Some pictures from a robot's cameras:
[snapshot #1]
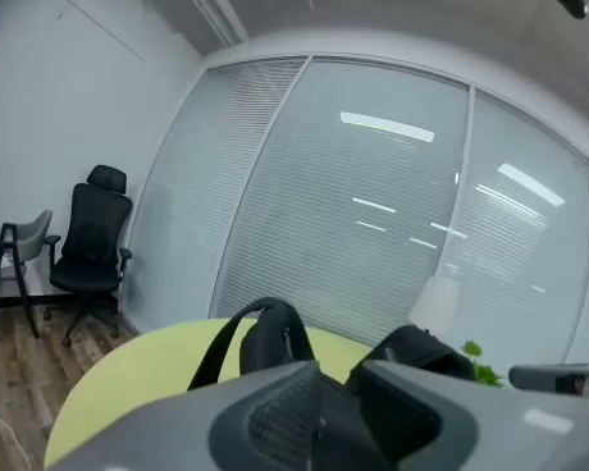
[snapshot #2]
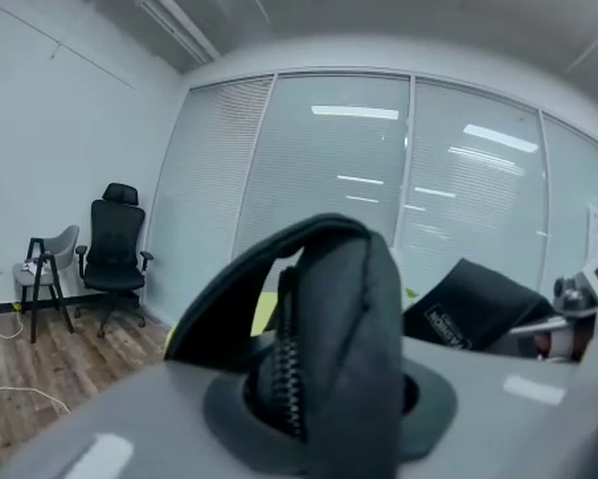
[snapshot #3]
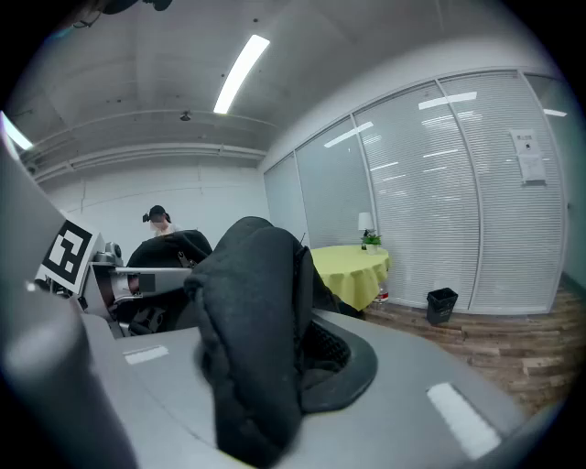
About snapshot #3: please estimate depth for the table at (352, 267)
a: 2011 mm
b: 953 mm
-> b
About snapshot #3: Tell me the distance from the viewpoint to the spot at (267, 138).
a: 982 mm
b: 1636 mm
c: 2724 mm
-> c
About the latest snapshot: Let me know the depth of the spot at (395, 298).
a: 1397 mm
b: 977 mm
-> a
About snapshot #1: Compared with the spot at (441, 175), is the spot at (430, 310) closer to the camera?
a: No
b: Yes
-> b
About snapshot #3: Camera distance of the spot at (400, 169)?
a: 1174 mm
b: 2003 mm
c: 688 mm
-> a
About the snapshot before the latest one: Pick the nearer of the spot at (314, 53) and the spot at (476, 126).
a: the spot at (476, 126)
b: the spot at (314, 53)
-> a
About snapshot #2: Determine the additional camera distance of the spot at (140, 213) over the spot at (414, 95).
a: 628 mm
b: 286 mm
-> a
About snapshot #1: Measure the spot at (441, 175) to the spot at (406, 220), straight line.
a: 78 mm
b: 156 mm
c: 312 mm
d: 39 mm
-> c
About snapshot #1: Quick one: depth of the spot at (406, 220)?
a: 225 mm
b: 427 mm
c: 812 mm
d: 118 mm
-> c
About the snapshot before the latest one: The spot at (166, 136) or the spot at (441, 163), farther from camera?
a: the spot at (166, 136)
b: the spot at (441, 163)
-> a
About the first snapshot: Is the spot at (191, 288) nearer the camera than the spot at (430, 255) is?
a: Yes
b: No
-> b
